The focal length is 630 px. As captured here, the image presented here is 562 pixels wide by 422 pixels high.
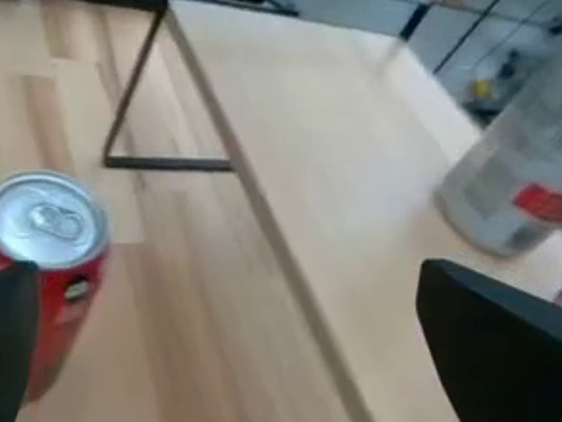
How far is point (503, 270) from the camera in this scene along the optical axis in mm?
337

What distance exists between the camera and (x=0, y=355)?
84 mm

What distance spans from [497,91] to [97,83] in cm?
273.6

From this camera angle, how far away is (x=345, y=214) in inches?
12.28

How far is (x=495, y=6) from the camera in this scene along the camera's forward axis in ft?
12.169

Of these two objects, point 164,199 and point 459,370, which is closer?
point 459,370

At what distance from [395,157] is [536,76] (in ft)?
0.276

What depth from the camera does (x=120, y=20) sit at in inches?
23.89

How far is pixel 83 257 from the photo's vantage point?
0.834 ft

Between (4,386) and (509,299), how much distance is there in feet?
0.237

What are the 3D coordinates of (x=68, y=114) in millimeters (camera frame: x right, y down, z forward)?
(-172, -77, 480)

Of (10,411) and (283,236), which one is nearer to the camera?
(10,411)

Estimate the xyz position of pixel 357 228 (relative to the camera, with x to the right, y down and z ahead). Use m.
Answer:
(0.034, 0.008, 0.309)

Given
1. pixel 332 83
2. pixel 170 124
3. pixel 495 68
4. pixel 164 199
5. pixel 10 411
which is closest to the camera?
pixel 10 411

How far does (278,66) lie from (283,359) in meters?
0.189

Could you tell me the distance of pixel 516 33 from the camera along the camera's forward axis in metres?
3.545

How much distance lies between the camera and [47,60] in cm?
51.1

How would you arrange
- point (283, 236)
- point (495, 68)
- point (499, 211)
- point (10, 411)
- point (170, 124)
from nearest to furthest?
point (10, 411) → point (283, 236) → point (499, 211) → point (170, 124) → point (495, 68)

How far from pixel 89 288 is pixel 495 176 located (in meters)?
0.202

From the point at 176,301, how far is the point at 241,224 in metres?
0.101

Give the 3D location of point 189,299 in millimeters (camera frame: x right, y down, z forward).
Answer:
(-62, 59, 416)

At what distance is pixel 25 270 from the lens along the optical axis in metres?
0.097
